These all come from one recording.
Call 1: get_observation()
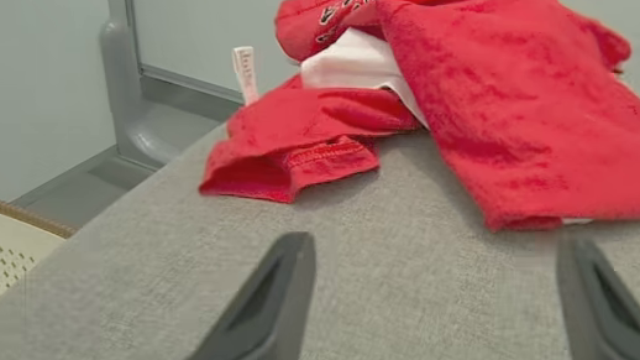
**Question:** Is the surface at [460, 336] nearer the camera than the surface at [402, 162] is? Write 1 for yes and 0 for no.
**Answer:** 1

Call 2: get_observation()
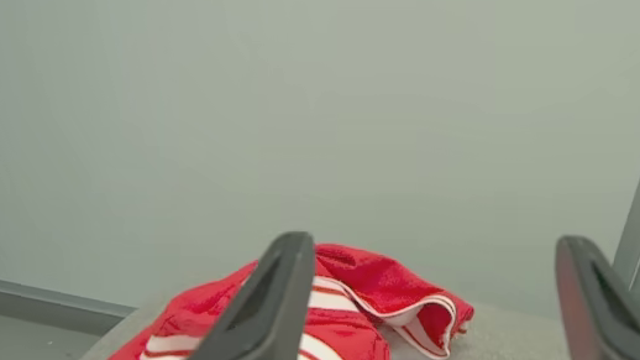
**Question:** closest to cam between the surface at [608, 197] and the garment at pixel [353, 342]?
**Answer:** The garment at pixel [353, 342]

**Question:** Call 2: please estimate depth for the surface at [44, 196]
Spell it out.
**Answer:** Ninety-four centimetres

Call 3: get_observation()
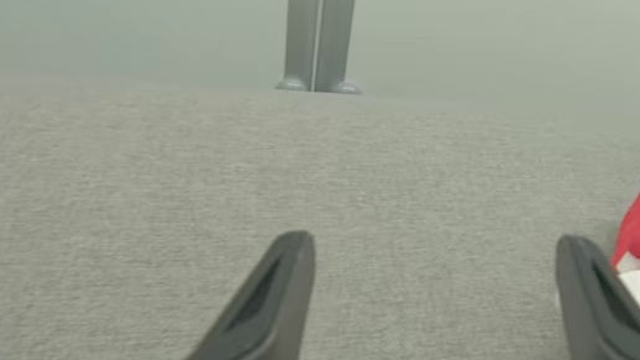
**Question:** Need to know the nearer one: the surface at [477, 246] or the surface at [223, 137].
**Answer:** The surface at [477, 246]

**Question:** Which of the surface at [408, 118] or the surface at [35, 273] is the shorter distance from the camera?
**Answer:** The surface at [35, 273]

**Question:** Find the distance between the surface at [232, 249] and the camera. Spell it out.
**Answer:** Twenty-eight centimetres

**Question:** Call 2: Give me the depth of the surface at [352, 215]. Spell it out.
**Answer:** Eighty-one centimetres

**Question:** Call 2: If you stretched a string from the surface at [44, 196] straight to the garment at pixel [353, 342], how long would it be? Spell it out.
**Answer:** Seventy-four centimetres

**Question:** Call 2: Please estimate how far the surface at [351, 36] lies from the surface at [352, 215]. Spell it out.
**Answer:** Twenty-three centimetres

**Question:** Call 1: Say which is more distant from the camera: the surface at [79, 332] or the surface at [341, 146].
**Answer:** The surface at [341, 146]

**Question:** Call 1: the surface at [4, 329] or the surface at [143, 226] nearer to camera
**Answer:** The surface at [4, 329]

